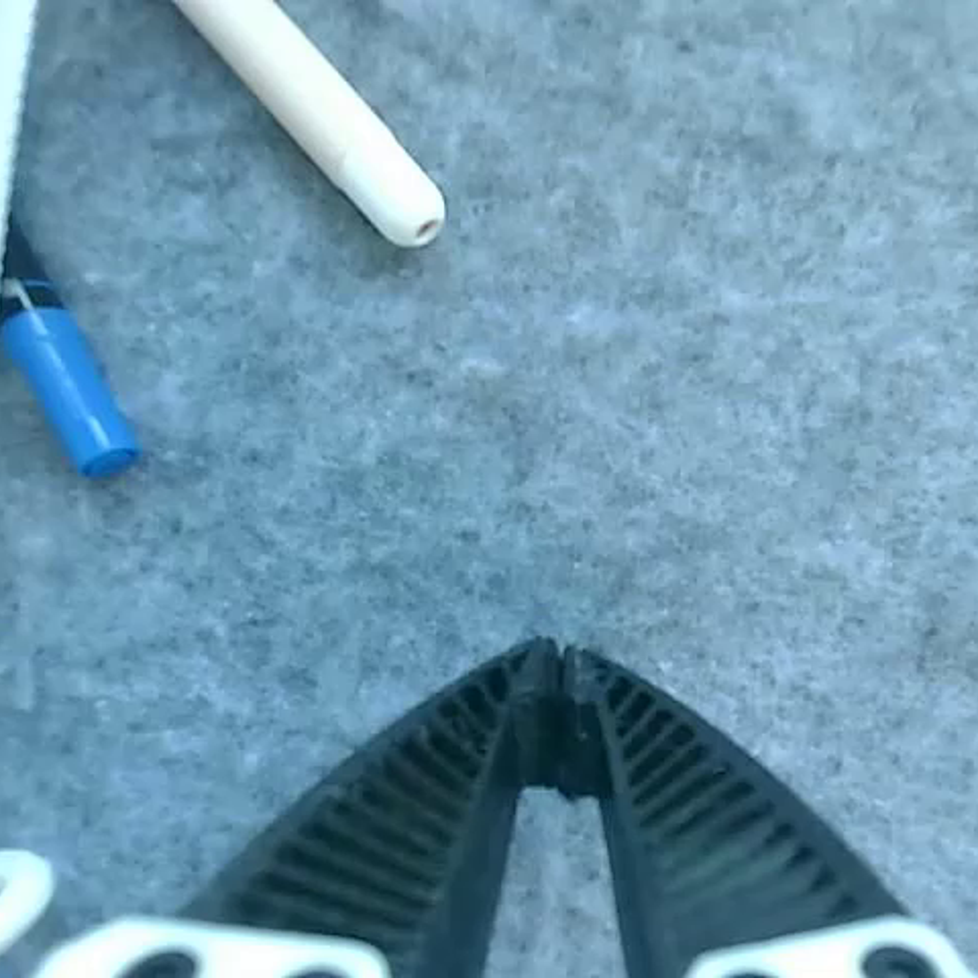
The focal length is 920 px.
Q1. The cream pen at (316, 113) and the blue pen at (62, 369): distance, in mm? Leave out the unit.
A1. 53

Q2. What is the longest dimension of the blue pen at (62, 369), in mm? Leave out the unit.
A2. 34

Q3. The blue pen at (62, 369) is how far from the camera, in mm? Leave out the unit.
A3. 133

